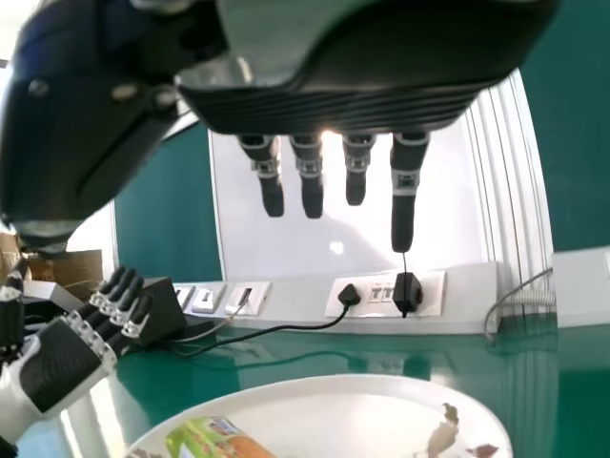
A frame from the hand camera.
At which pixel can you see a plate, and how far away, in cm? (362,410), 31.3 centimetres
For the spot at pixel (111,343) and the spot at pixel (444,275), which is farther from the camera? the spot at pixel (444,275)
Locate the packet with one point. (214,439)
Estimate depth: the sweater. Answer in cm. I can't find the sweater in this picture.
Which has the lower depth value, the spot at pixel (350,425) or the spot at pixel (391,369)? the spot at pixel (350,425)
